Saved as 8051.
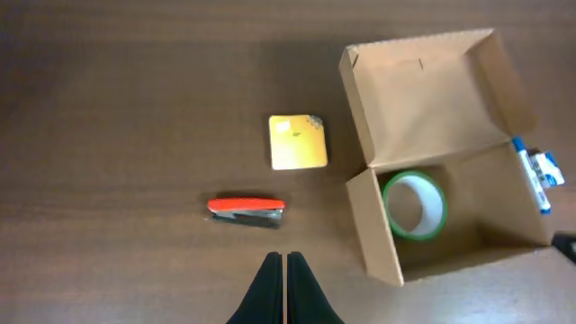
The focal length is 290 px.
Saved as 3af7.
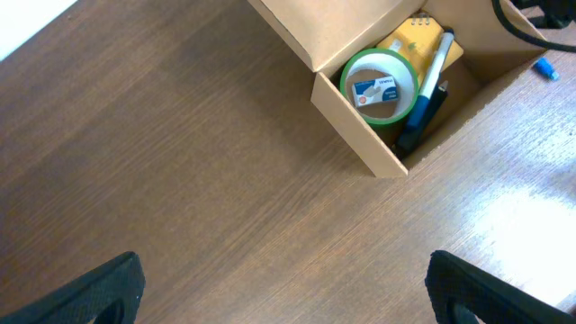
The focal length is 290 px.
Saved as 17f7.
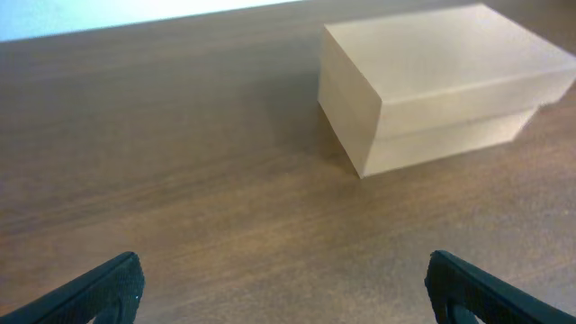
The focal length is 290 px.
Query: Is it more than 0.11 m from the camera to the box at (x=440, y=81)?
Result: Yep.
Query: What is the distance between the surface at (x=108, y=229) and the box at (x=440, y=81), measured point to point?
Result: 0.321 m.
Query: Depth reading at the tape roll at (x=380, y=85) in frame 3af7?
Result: 0.368 m.
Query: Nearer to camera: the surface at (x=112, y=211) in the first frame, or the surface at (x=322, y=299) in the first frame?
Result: The surface at (x=322, y=299) in the first frame.
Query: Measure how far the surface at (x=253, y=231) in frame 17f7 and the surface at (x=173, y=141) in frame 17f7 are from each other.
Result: 0.154 m.
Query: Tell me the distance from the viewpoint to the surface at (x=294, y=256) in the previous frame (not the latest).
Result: 0.374 m.
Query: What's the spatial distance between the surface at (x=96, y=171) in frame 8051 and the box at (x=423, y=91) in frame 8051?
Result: 0.455 m.
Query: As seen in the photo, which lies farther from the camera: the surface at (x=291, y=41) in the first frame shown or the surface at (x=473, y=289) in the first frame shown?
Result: The surface at (x=291, y=41) in the first frame shown.
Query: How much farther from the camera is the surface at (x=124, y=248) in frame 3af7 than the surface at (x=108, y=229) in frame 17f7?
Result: 0.113 m.
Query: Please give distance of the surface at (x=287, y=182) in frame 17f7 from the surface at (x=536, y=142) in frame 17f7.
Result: 0.295 m.
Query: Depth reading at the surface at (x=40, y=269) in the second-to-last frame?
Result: 0.383 m.
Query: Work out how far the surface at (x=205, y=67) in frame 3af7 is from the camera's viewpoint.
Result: 0.395 m.
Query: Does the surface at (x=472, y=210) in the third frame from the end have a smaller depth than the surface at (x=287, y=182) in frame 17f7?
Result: Nope.
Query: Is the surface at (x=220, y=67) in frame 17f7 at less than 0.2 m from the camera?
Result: Nope.
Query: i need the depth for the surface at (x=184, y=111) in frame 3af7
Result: 0.391 m.
